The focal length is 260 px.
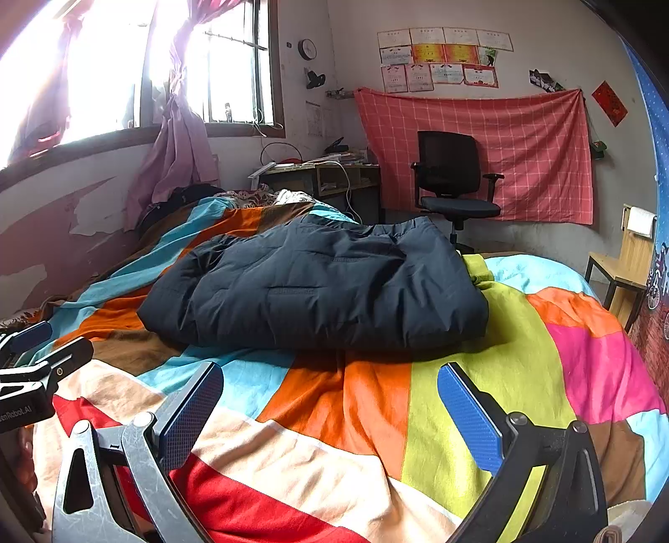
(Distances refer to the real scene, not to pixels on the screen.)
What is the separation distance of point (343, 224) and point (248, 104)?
1.306 m

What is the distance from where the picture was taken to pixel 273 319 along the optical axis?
305 mm

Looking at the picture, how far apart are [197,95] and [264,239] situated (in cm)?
115.9

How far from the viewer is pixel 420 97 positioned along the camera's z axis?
4.680ft

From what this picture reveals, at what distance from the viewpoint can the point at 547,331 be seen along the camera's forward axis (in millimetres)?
268

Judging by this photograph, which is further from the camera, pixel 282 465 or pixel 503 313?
pixel 503 313

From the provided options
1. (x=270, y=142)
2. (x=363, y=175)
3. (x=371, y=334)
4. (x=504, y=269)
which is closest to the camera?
(x=371, y=334)

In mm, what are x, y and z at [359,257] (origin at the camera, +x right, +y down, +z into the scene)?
(40, -45, 357)

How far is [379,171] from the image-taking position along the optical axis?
5.668 ft

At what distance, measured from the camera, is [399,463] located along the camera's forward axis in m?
0.189

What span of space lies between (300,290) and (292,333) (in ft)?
0.174

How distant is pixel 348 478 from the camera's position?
186mm

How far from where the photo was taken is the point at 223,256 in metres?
0.414

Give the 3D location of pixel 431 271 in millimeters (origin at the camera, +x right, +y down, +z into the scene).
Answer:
(138, -25, 335)

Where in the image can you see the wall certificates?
(439, 58)

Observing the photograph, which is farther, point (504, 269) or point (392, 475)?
point (504, 269)

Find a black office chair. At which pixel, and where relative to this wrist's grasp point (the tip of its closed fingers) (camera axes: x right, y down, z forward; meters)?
[453,179], offset (0.830, -0.790, 1.362)

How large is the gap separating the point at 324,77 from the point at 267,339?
182.3cm

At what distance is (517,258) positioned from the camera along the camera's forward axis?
53.8 cm
